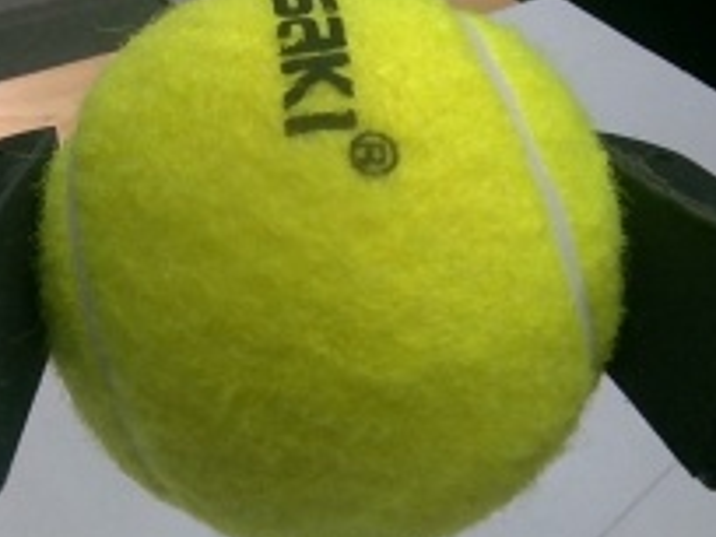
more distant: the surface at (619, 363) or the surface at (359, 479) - the surface at (619, 363)
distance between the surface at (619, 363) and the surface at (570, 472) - 24 cm
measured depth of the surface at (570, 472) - 33 cm
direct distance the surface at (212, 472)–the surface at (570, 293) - 4 cm
